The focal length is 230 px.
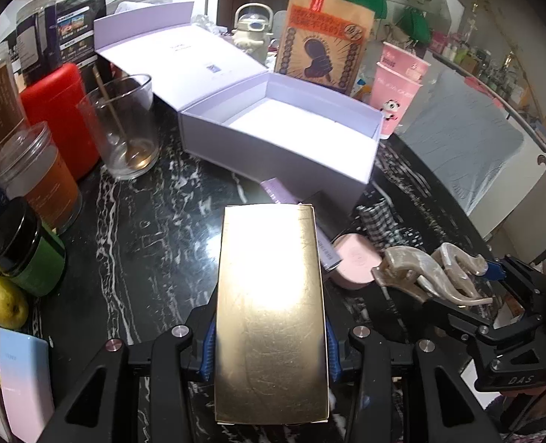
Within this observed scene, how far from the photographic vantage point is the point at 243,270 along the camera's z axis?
9.3cm

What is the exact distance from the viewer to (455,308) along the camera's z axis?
3.87 inches

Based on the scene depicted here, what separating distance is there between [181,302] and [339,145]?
296mm

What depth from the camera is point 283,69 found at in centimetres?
35.5

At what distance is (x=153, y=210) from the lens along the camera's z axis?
0.214 meters

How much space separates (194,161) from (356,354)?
26.3 cm

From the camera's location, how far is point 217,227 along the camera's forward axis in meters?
0.212

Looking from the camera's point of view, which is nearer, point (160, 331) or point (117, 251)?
point (160, 331)

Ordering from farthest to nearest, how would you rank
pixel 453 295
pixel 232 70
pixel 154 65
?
pixel 232 70 > pixel 154 65 > pixel 453 295

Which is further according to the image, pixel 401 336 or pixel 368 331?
pixel 401 336

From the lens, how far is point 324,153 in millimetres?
304

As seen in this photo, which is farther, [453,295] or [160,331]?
[160,331]

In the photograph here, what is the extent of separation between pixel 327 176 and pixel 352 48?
11.91 inches

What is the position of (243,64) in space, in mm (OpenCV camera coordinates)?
(-50, -272, 324)

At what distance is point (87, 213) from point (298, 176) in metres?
0.240

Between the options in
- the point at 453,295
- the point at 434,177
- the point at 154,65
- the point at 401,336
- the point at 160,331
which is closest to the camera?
the point at 453,295

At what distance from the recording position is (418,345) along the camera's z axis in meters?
0.062

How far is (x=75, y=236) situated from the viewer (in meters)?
0.179

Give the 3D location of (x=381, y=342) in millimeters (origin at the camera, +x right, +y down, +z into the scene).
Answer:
(39, 43, 67)

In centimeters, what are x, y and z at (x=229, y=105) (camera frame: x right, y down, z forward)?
(-6.5, -17.5, 30.9)

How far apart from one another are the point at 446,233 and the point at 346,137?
216mm

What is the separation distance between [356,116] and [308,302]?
0.358m

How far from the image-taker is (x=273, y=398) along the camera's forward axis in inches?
2.63
